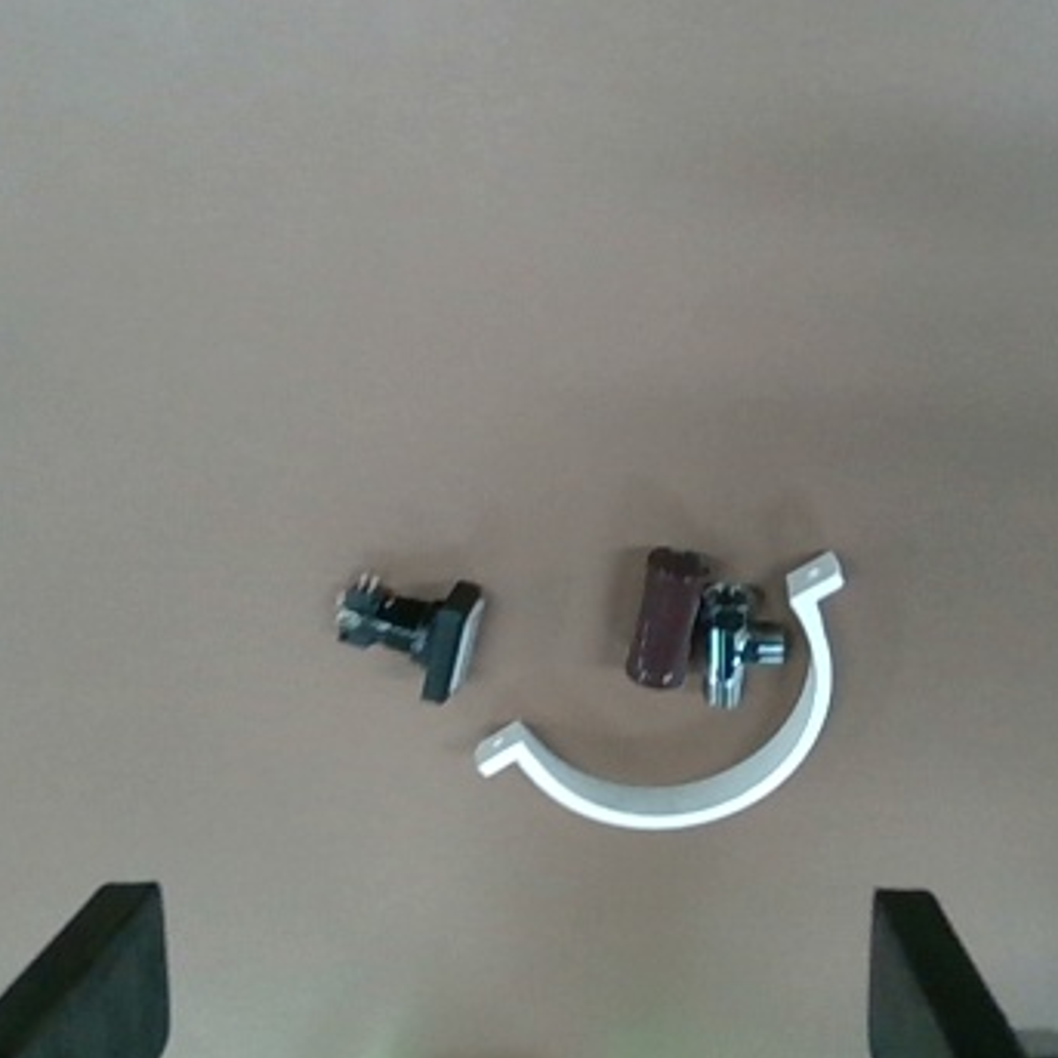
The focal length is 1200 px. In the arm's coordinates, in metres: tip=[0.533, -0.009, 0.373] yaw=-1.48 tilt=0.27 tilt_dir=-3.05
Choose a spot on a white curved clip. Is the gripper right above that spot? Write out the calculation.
White curved clip: at (667, 806)
Where the gripper would land: (566, 339)
Error right in the image ≈ 0.045 m
Error up in the image ≈ -0.237 m
Image right, in the arm's axes = (cos(yaw), sin(yaw)) = (cos(-1.48), sin(-1.48)) = (0.091, -0.996)
Image up, in the arm's axes = (-sin(yaw), cos(yaw)) = (0.996, 0.091)
Move = error right × image right + error up × image up = 0.045 × (0.091, -0.996) + (-0.237) × (0.996, 0.091) = (-0.232, -0.066) m
Goal = tip + move = (0.533, -0.009) + (-0.232, -0.066) = (0.301, -0.075) m
Distance to move = √((-0.232)² + (-0.066)²) = 0.241 m
Lined up (within 0.02 m)? 0.241 ≥ 0.02, so no
